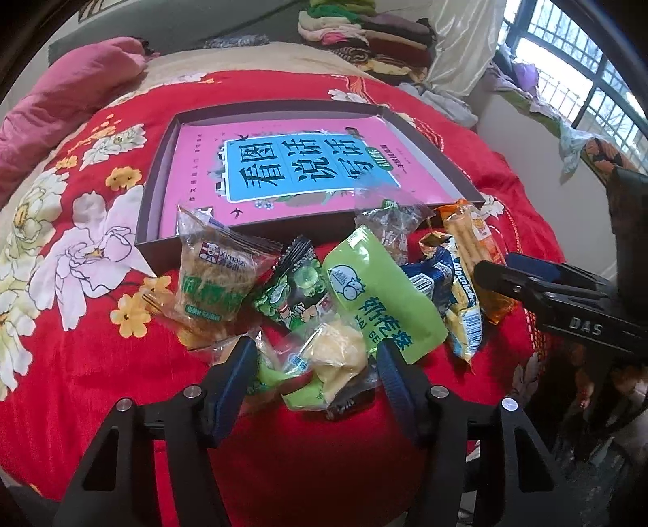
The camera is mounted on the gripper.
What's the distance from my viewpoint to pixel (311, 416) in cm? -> 12.5 centimeters.
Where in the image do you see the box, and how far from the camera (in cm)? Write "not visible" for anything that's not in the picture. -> (158, 195), 17.0 centimeters
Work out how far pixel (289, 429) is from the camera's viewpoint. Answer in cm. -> 11.9 centimeters.
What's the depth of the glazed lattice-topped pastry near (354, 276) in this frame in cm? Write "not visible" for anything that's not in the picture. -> not visible
